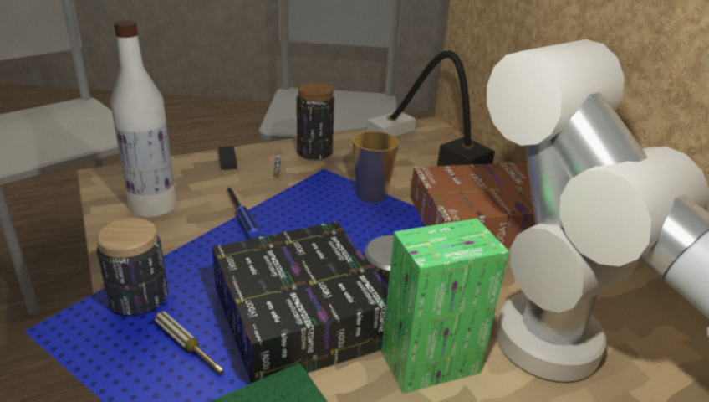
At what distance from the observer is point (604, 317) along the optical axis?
76.8cm

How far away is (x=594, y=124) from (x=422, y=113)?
263.5 cm

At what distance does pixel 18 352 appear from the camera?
1534 millimetres

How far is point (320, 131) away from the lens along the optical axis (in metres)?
1.088

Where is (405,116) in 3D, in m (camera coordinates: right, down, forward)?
(0.115, -0.188, 1.261)

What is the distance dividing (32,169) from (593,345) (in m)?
1.408

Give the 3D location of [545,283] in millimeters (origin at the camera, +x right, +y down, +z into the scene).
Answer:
(211, 91, 624)

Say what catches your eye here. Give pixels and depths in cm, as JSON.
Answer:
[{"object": "screwdriver", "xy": [183, 337], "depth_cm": 67.5}, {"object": "block", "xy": [227, 157], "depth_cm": 108.1}]

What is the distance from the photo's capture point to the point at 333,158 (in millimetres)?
1135

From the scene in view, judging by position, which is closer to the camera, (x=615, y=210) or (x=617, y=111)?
(x=615, y=210)

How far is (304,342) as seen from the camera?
2.068ft

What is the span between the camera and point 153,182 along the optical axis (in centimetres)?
89.4

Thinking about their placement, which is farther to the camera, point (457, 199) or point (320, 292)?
point (457, 199)

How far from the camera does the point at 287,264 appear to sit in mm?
716

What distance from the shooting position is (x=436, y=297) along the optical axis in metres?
0.577

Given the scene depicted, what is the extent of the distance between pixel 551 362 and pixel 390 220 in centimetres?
37.3

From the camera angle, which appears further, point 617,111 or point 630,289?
point 617,111

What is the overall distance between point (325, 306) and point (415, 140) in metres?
0.654
